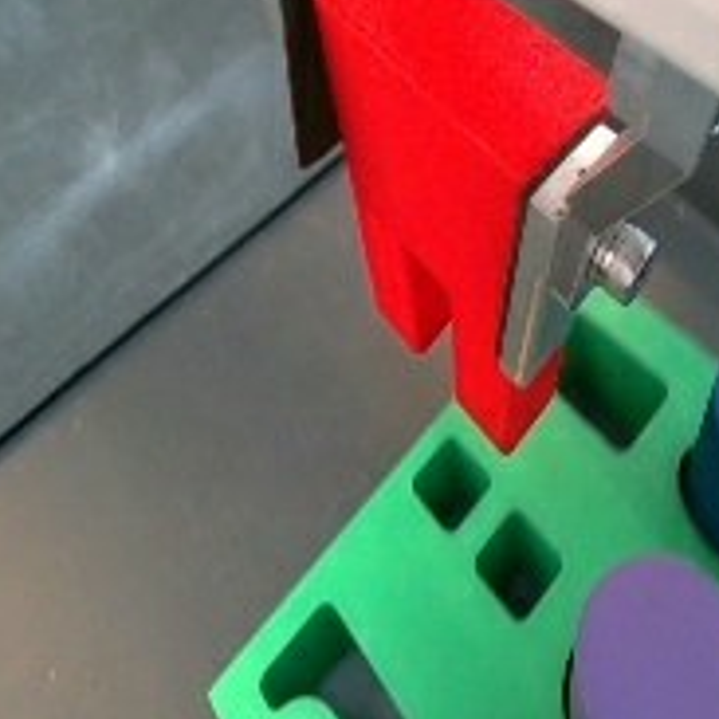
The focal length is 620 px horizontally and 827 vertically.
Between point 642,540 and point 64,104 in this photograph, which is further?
point 64,104

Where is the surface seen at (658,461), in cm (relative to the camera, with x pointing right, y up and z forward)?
(12.4, -3.2, 24.9)

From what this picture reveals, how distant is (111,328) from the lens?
0.418m

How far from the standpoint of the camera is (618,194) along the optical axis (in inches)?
4.03

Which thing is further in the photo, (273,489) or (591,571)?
(273,489)

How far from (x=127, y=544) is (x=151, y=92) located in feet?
0.738

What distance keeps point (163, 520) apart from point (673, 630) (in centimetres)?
27.2

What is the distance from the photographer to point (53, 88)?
0.410 metres

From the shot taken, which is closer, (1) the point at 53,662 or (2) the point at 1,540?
(1) the point at 53,662

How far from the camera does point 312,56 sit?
0.150 m

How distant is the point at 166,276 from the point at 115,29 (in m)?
0.129

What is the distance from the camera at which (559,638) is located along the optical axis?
0.230 metres

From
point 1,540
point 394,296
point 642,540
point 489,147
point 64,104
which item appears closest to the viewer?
point 489,147

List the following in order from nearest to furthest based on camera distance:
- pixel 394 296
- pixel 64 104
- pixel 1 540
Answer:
pixel 394 296, pixel 1 540, pixel 64 104

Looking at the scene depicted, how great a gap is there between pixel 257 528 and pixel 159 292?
15.5 cm

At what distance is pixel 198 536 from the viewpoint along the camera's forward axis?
0.346 m

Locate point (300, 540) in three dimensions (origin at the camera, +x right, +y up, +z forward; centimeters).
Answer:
(-3.1, -7.2, 32.9)

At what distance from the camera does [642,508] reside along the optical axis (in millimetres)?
243

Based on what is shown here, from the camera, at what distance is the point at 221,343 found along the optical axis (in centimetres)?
40.1

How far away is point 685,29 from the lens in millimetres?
66

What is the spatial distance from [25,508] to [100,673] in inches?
4.18

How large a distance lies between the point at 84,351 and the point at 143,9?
7.02 inches

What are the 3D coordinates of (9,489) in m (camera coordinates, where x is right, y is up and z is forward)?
(-0.220, -0.061, 0.395)
